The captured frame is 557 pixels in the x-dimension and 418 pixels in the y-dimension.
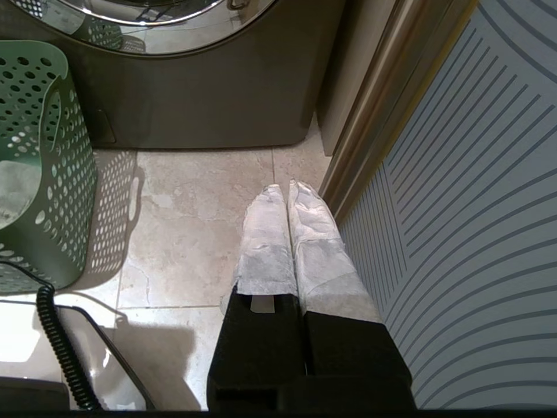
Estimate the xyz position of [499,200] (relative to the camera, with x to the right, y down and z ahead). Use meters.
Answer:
(0.138, -0.005, 0.242)

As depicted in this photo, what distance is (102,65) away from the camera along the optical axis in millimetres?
655

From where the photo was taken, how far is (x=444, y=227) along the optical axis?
298 mm

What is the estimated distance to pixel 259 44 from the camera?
65.4cm

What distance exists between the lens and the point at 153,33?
598 mm

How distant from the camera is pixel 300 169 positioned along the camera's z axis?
923mm

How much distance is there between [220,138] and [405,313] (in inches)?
24.64

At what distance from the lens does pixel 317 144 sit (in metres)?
0.964

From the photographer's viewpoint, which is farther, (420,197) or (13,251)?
(13,251)

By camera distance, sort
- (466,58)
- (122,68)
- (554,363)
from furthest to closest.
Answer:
(122,68), (466,58), (554,363)

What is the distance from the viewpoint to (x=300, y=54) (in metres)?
0.691

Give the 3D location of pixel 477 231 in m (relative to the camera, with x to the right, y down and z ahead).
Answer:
(0.134, 0.015, 0.261)

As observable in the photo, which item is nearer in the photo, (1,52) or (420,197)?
(420,197)

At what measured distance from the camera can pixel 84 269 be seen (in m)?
0.731

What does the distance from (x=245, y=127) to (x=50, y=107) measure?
15.90 inches

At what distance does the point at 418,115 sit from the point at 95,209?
71.0 cm

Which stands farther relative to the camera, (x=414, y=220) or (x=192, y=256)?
(x=192, y=256)

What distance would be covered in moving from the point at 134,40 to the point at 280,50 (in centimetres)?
25.3

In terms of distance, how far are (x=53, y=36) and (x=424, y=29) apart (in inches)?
23.58

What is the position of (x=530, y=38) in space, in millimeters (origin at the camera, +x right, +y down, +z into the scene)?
(142, -96, 218)

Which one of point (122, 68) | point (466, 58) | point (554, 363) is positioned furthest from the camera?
point (122, 68)

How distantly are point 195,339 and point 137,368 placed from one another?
11.3 cm

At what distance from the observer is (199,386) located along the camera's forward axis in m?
0.660
